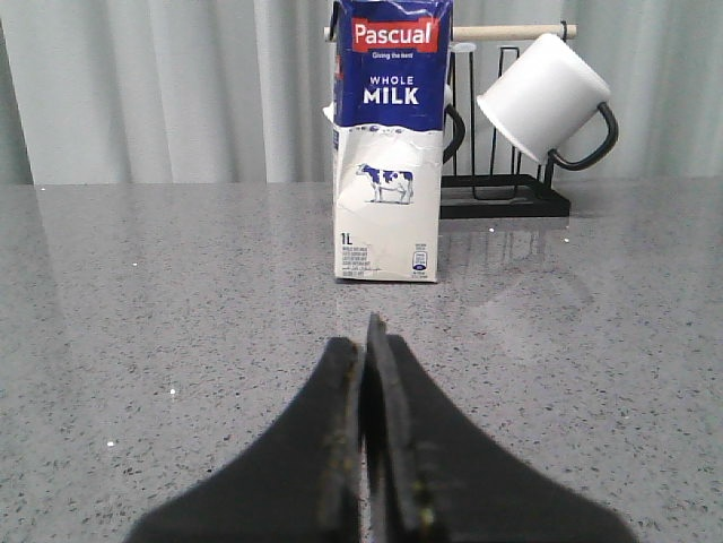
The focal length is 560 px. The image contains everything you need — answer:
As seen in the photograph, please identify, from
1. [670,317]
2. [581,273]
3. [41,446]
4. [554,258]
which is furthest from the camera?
[554,258]

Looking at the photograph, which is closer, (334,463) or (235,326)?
(334,463)

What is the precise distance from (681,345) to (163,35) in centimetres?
60.5

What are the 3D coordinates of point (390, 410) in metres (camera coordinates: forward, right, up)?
(0.095, 0.005, -0.027)

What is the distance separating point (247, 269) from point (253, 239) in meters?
0.074

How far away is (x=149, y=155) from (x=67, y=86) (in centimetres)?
11.7

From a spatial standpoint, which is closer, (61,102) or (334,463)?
(334,463)

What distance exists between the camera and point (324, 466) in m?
0.072

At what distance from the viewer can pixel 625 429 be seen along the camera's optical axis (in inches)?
10.05

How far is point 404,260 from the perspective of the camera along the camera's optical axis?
1.305 feet

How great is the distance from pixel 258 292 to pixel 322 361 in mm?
288

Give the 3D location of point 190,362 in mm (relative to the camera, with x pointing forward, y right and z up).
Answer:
(310, -95, -63)

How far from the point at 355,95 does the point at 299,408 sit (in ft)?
0.983

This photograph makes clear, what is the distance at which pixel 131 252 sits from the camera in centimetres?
47.4

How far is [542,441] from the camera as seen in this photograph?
24.7 centimetres

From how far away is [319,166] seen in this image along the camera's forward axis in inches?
28.92

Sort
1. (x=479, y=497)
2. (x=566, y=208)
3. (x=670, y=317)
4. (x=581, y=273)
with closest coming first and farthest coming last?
(x=479, y=497) → (x=670, y=317) → (x=581, y=273) → (x=566, y=208)

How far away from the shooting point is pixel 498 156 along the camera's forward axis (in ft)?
2.365

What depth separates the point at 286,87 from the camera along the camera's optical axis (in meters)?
0.681

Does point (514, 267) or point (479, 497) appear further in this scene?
point (514, 267)

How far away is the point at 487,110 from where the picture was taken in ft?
1.707

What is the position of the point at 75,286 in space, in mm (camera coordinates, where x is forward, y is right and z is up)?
(409, -209, -28)

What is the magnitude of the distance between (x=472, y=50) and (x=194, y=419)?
0.395m
